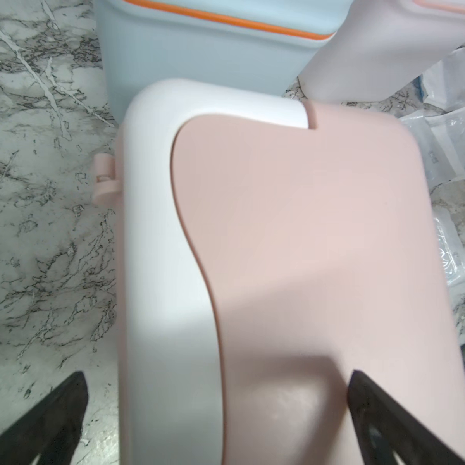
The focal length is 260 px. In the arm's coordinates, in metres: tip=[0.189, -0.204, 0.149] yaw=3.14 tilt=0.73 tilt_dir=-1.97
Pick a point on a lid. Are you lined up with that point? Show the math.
Lid: pixel (302, 18)
Where the gripper would land, going straight down: (211, 383)
Offset right in the image ≈ 0.055 m
Offset up in the image ≈ 0.172 m
Image right, in the arm's axes = (cos(yaw), sin(yaw)) = (cos(3.14), sin(3.14)) = (-1.000, 0.002)
Image up, in the arm's axes = (-sin(yaw), cos(yaw)) = (-0.002, -1.000)
Move = offset right × image right + offset up × image up = 0.055 × (-1.000, 0.002) + 0.172 × (-0.002, -1.000) = (-0.055, -0.172) m
New position = tip + move = (0.189, -0.204) + (-0.055, -0.172) = (0.134, -0.376) m
Distance to move = √((-0.055)² + (-0.172)²) = 0.181 m
Lined up (within 0.02 m)? 0.181 ≥ 0.02, so no
